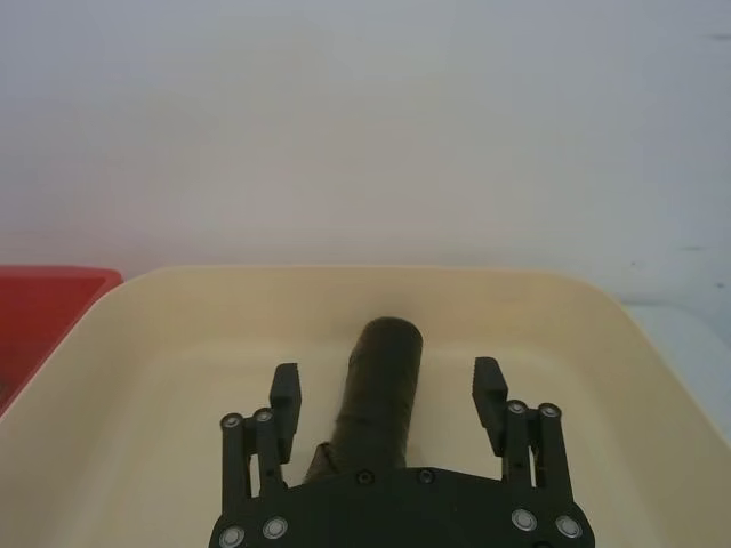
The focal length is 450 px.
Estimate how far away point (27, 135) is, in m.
0.345
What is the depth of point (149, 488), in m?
0.275
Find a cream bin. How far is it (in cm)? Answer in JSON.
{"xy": [171, 343], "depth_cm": 34.2}
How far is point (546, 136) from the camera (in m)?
0.331
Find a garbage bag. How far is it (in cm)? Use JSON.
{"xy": [380, 343], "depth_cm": 30.8}
